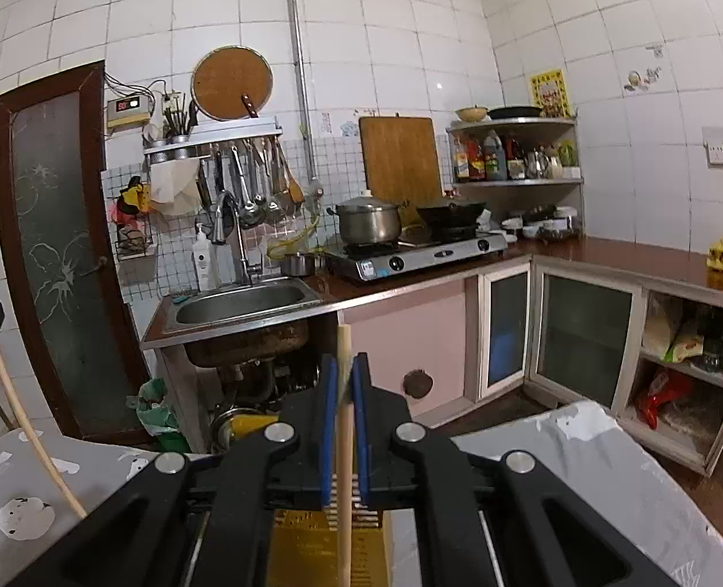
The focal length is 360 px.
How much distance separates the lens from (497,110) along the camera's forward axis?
5.227 ft

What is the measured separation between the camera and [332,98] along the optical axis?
1.49 m

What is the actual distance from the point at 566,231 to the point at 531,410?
880mm

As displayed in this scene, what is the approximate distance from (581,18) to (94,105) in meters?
2.42

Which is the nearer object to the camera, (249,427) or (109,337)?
(249,427)

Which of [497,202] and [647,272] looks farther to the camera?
[497,202]

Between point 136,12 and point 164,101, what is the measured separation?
0.55 metres

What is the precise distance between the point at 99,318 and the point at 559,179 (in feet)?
7.56

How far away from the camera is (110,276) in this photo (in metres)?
1.26

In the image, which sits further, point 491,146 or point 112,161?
point 491,146

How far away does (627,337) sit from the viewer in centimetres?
103.2

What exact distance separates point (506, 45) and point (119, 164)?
7.433 feet

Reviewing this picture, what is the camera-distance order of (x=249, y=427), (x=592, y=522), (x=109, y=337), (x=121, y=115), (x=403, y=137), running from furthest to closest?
(x=403, y=137) > (x=109, y=337) > (x=121, y=115) > (x=249, y=427) > (x=592, y=522)

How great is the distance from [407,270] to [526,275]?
1.950 ft

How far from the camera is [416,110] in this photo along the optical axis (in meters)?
1.68

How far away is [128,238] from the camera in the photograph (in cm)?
111.3

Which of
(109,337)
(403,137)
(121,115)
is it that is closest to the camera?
(121,115)

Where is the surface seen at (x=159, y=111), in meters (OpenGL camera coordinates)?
(-0.846, 0.758, -1.179)

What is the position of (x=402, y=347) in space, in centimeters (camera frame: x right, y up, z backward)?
(15.0, -19.7, -129.5)

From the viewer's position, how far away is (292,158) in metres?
1.47

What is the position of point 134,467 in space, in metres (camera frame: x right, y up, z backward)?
(-0.319, -0.258, -0.391)

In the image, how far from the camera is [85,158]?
1099 millimetres

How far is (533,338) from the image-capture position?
4.905 feet
